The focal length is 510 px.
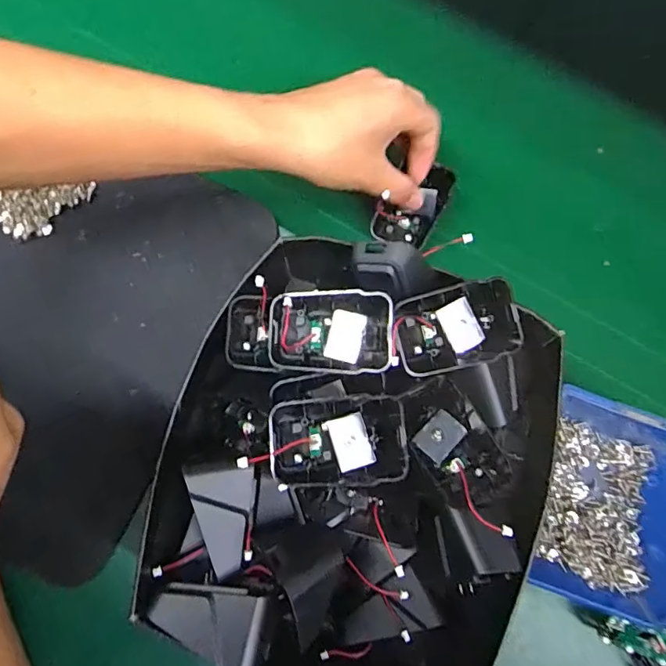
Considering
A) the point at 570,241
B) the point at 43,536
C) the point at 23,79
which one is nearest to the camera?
the point at 23,79

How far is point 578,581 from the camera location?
0.325 m

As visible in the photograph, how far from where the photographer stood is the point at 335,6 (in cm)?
47.2

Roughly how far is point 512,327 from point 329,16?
0.363 metres

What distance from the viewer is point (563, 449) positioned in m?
0.360

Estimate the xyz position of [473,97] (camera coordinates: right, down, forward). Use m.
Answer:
(0.123, -0.206, 0.450)

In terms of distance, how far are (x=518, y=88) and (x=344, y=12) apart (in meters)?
0.174

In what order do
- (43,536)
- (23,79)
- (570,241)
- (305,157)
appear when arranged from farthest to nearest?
(570,241) > (43,536) > (305,157) > (23,79)

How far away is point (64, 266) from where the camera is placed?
1.255ft

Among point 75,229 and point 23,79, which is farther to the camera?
point 75,229

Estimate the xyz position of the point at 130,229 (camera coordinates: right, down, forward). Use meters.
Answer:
(-0.153, -0.079, 0.390)

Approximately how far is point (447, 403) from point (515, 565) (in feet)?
0.300

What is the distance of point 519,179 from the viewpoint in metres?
0.439

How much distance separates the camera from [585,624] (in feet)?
1.134

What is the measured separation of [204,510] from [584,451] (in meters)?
0.263

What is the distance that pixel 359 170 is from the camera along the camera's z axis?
0.336 m

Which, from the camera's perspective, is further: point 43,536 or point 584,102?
point 584,102

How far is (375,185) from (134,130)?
0.505 ft

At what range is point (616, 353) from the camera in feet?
1.291

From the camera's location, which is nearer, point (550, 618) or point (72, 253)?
point (550, 618)

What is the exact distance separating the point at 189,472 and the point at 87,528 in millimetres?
138

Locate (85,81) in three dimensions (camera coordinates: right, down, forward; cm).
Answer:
(-13.2, -13.4, 27.3)

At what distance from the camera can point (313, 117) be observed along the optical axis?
0.313 meters
